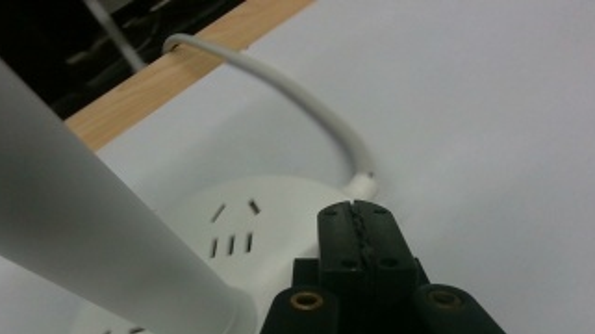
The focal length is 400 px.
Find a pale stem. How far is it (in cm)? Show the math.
Position in the image: (39, 195)
Edge pixels: (3, 255), (97, 158)
Span in the image = sqrt((97 - 3)^2 + (255 - 158)^2) = 135 px
Real span: about 2.1 cm
Depth = focal length * real span / span in the image = 400 * 2.1 / 135 = 6.2 cm
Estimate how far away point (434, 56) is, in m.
0.20
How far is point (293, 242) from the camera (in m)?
0.13
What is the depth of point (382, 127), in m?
0.19
